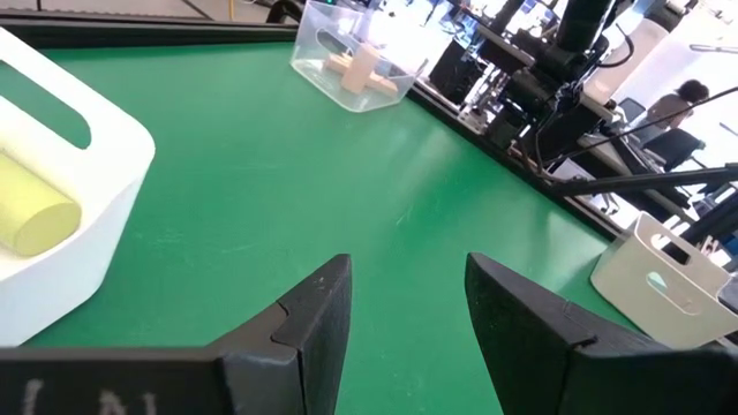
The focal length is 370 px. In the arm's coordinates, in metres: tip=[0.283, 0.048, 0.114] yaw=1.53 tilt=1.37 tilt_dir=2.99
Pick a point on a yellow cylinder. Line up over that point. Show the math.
Yellow cylinder: at (34, 213)
Spot straight below the gripper: below the picture
Error right in the picture ≈ -0.132 m
Error up in the picture ≈ 0.055 m
Picture right, in the arm's axes = (cos(yaw), sin(yaw)) = (cos(1.53), sin(1.53)) = (0.041, 0.999)
Picture up, in the arm's axes = (-sin(yaw), cos(yaw)) = (-0.999, 0.041)
Move = error right · picture right + error up · picture up = -0.132 · (0.041, 0.999) + 0.055 · (-0.999, 0.041) = (-0.060, -0.130) m
Target = tip + move = (0.283, 0.048) + (-0.060, -0.130) = (0.223, -0.082) m
Length of the move = √((-0.060)² + (-0.130)²) = 0.143 m
Lined up already (within 0.02 m)? 0.143 ≥ 0.02, so no
